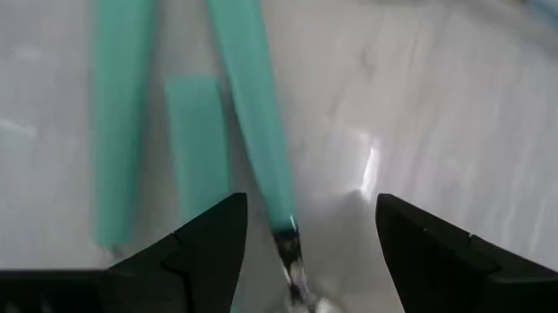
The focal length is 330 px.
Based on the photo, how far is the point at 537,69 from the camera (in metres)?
0.13

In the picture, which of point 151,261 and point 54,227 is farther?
point 54,227

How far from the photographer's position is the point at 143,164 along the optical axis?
0.400 ft

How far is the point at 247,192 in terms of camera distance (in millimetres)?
122

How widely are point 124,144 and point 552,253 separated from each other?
170mm

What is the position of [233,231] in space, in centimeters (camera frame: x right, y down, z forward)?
(-1.2, 2.0, 8.7)

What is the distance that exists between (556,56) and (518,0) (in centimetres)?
2.8

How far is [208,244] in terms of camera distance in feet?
0.23

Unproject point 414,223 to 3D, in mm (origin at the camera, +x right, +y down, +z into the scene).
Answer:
(34, 17, 82)

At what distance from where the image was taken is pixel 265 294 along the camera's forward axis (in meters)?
0.12

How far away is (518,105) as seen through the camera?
0.13m

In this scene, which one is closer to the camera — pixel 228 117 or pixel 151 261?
pixel 151 261

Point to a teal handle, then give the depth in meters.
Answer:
(249,101), 0.117 meters

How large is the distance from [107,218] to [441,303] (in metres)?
0.11

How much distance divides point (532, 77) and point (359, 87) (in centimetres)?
7.3

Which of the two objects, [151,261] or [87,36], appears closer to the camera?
[151,261]

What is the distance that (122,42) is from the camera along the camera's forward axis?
0.12 meters

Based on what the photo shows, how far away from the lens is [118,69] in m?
0.12
